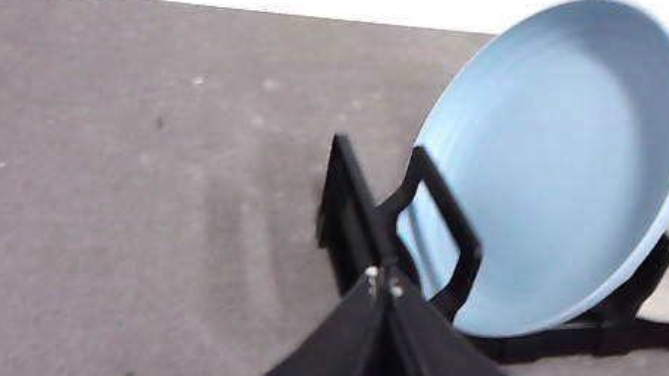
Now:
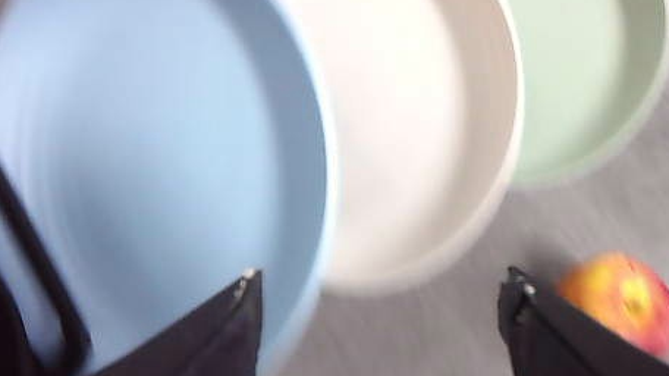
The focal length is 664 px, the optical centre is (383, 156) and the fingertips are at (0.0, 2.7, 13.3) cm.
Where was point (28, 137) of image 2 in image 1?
[450, 148]
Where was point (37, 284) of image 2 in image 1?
[449, 230]
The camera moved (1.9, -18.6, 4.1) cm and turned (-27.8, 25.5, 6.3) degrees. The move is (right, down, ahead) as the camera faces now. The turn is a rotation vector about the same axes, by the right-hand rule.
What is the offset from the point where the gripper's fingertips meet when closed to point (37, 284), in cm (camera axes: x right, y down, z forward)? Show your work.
In image 1: (449, 230)
Lens distortion: small
Without the rotation = (449, 230) rotated by (27.8, -25.5, -6.3) degrees = (120, -106)
Parallax in y = -106 − 284 = -390 px
Pixels from centre = -106 − 156 = -262 px
Depth = (focal length × move down − pixels from centre × move ahead) ÷ parallax = (664 × (-18.6) − (-262) × 4.1) ÷ (-390) = (-12350.4 − (-1074.2)) ÷ (-390) = -11276.2 ÷ (-390) = 28.9 cm
Right of the camera = (x − centre x) × depth ÷ focal length = (37 − 383) × 28.9 ÷ 664 = -15.1 cm
Down from the camera = (y − centre y) × depth ÷ focal length = (284 − 156) × 28.9 ÷ 664 = 5.6 cm
Offset = (right, down, depth) − fingertips = (-15.1, 5.6, 28.9) − (0.0, 2.7, 13.3) = (-15.1, 2.9, 15.6) cm
Would closing now pinch that exact spot? no
